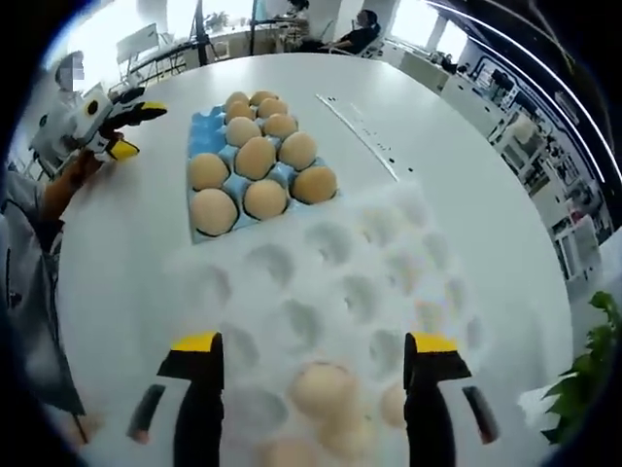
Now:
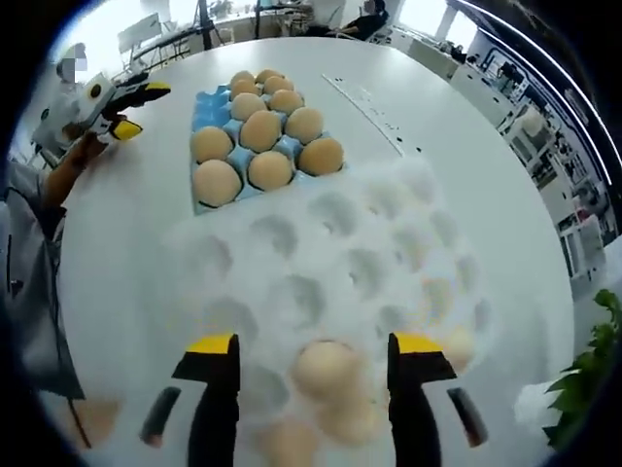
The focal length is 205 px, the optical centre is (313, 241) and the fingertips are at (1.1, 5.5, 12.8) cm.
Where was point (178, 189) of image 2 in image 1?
[175, 213]
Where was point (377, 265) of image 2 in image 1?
[371, 290]
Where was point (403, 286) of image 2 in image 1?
[397, 309]
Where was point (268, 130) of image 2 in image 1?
[263, 158]
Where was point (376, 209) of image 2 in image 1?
[370, 236]
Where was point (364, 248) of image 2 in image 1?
[358, 274]
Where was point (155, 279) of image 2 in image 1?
[154, 302]
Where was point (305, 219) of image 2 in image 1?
[301, 248]
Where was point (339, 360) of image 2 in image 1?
[334, 381]
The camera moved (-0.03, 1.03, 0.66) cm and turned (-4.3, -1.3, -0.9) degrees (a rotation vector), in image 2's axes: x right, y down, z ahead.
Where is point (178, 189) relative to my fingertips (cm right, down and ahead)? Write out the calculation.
Match in image 1: (175, 213)
Lens distortion: too large to triangulate
Estimated depth ≈ 19.1 cm
Right of the camera ≈ -15.4 cm
Down from the camera ≈ -6.0 cm
From the fingertips = (right, down, depth) − fingertips = (-15.4, -6.0, 19.1) − (1.1, 5.5, 12.8) = (-16.5, -11.5, 6.3) cm
If I closed now, would that point be between the fingertips? no
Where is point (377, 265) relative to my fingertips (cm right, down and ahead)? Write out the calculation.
Match in image 1: (371, 290)
Lens distortion: too large to triangulate
Estimated depth ≈ 15.7 cm
Right of the camera ≈ 5.1 cm
Down from the camera ≈ 1.8 cm
From the fingertips = (right, down, depth) − fingertips = (5.1, 1.8, 15.7) − (1.1, 5.5, 12.8) = (4.0, -3.7, 2.9) cm
If I closed now, would that point be between the fingertips? no
